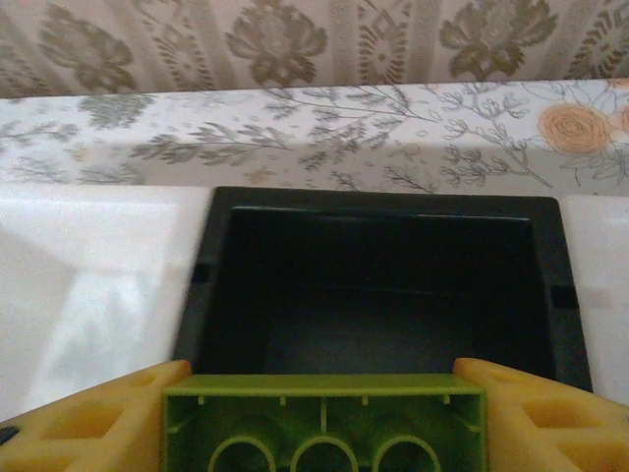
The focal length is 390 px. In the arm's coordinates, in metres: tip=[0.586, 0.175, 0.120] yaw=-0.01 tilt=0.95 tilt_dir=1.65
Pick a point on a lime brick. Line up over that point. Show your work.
Lime brick: pixel (322, 418)
Going straight down, the gripper lands at: (322, 382)
Error right in the image ~ 0.003 m
Error up in the image ~ -0.009 m
Image right, in the arm's axes = (cos(yaw), sin(yaw)) = (cos(-0.01), sin(-0.01)) = (1.000, -0.010)
Image up, in the arm's axes = (-sin(yaw), cos(yaw)) = (0.010, 1.000)
Move = error right * image right + error up * image up = 0.003 * (1.000, -0.010) + (-0.009) * (0.010, 1.000) = (0.003, -0.009) m
Target = tip + move = (0.586, 0.175) + (0.003, -0.009) = (0.589, 0.166) m
Length of the move = sqrt(0.003**2 + (-0.009)**2) = 0.009 m
Lined up already (within 0.02 m)? 0.009 < 0.02, so yes
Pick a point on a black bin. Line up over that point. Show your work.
Black bin: pixel (378, 295)
Going straight down, the gripper lands at: (322, 382)
Error right in the image ~ 0.019 m
Error up in the image ~ 0.053 m
Image right, in the arm's axes = (cos(yaw), sin(yaw)) = (cos(-0.01), sin(-0.01)) = (1.000, -0.010)
Image up, in the arm's axes = (-sin(yaw), cos(yaw)) = (0.010, 1.000)
Move = error right * image right + error up * image up = 0.019 * (1.000, -0.010) + 0.053 * (0.010, 1.000) = (0.020, 0.053) m
Target = tip + move = (0.586, 0.175) + (0.020, 0.053) = (0.606, 0.228) m
Length of the move = sqrt(0.020**2 + 0.053**2) = 0.057 m
Lined up already (within 0.02 m)? 0.057 >= 0.02, so no
